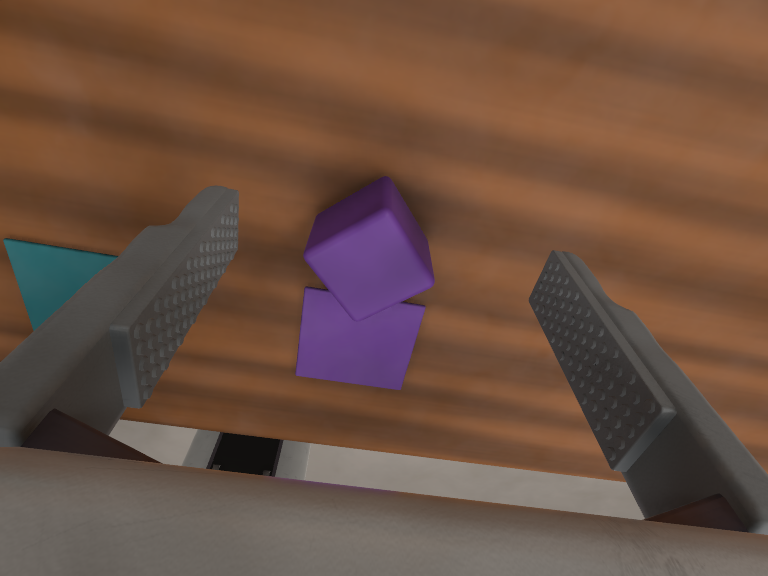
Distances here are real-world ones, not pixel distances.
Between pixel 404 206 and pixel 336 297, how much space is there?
0.061 m

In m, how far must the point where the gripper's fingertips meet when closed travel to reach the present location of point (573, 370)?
0.067

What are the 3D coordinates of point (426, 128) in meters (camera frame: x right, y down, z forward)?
(0.022, -0.082, 0.220)

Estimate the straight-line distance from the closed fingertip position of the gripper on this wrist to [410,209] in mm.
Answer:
104

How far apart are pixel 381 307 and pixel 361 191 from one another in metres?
0.064

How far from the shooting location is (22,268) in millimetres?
264

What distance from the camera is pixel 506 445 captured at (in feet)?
1.187

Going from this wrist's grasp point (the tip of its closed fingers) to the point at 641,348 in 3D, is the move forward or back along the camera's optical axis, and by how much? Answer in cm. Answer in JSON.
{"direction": "back", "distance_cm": 4.2}

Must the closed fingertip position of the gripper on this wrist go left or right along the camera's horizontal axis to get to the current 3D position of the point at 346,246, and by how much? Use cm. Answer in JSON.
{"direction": "left", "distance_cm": 2.2}

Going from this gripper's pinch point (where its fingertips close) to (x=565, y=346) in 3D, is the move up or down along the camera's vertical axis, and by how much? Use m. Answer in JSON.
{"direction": "down", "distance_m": 0.030}

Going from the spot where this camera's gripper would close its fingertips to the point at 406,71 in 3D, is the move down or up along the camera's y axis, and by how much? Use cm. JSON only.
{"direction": "up", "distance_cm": 9.1}

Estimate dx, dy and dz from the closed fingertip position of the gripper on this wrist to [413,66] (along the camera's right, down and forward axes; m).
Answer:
(0.010, -0.093, 0.058)

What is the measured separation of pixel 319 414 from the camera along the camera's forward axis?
34.1 cm

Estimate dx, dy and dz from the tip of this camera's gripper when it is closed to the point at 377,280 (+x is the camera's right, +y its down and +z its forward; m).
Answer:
(-0.007, 0.009, 0.066)

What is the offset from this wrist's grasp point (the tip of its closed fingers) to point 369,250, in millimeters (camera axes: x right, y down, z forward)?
(-11, -5, 57)

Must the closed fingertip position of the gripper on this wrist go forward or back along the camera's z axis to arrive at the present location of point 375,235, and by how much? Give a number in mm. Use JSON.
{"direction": "forward", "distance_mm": 52}

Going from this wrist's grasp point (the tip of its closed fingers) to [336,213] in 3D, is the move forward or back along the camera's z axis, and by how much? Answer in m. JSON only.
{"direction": "forward", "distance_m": 0.078}

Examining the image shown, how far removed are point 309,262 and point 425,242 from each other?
69mm

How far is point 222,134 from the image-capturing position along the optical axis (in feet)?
0.728

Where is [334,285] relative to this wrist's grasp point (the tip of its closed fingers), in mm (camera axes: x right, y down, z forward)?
(-29, 12, 68)
